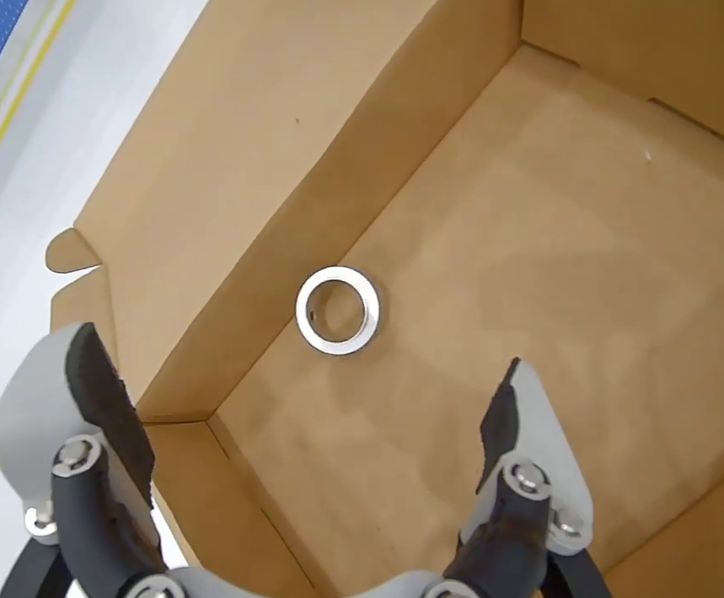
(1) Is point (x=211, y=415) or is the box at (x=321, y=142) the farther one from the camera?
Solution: Point (x=211, y=415).
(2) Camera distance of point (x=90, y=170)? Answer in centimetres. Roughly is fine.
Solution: 149 centimetres.
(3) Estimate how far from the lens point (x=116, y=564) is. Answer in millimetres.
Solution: 56 millimetres.
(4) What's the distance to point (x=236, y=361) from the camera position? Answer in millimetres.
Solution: 242 millimetres.
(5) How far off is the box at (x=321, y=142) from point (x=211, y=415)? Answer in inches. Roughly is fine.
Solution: 7 inches.
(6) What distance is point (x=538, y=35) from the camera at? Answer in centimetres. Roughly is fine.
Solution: 22 centimetres.
